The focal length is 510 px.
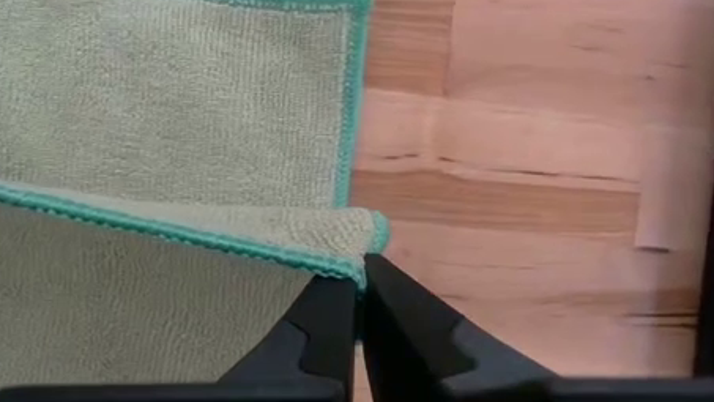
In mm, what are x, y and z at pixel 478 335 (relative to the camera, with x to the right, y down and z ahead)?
(16, 18, 72)

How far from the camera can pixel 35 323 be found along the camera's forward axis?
6.07 inches

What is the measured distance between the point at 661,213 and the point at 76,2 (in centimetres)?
21.7

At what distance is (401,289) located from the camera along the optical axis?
0.288ft

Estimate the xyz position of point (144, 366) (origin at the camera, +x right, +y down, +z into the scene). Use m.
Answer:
(-0.068, 0.053, 0.158)

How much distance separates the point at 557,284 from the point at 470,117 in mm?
67

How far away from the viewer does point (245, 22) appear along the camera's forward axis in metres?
0.17

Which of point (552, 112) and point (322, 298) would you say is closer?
point (322, 298)

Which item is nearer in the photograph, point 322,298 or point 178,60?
point 322,298

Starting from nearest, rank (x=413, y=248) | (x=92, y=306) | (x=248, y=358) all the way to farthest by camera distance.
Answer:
(x=248, y=358) → (x=92, y=306) → (x=413, y=248)

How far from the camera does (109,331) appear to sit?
156mm

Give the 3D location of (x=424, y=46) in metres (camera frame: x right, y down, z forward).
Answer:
(0.023, -0.054, 0.179)

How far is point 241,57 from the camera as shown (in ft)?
0.56

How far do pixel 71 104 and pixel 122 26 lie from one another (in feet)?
0.10

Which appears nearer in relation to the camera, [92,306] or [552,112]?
[92,306]

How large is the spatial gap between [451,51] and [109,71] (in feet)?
0.39

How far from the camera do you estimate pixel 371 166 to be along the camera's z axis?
0.18m

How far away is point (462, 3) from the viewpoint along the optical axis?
18.0cm

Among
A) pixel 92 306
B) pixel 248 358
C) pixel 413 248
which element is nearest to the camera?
pixel 248 358

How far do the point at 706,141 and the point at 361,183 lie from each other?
127 mm

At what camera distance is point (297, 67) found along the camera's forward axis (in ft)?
0.57

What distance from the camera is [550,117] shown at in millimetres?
186

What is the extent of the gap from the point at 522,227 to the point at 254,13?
119mm
